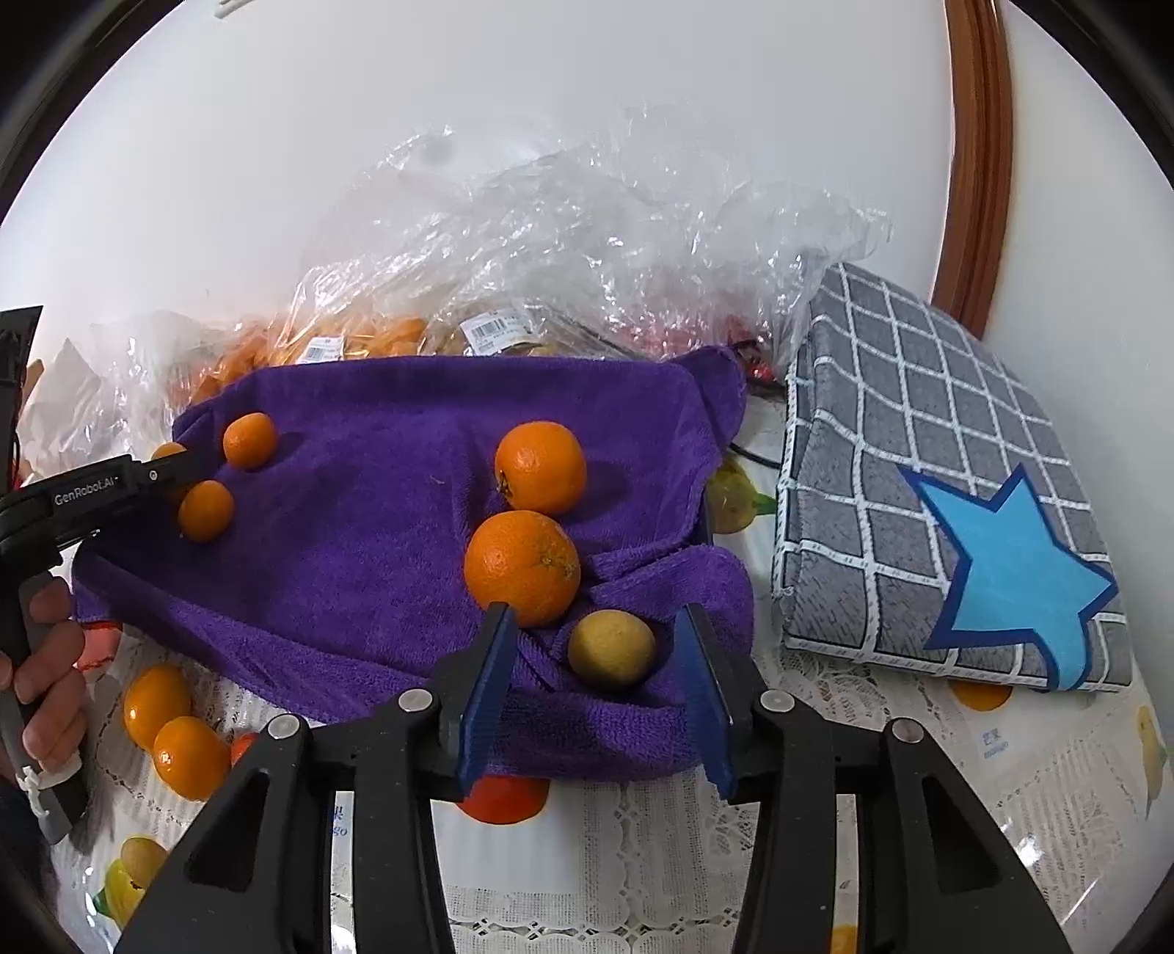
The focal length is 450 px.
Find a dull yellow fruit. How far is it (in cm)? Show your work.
Position in the image: (613, 643)
Edges: (568, 649), (655, 649)
Size in pixels = 655 − 568 = 87 px
Physical size ≈ 2.7 cm
Distance from the camera = focal length × physical size ÷ size in pixels = 450 × 2.7 ÷ 87 = 14.0 cm
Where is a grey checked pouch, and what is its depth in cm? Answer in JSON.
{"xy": [890, 382], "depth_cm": 23.3}
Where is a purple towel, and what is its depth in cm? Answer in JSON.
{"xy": [328, 601], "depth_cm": 16.4}
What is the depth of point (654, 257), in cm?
27.7
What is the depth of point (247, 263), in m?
0.343
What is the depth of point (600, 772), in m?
0.113
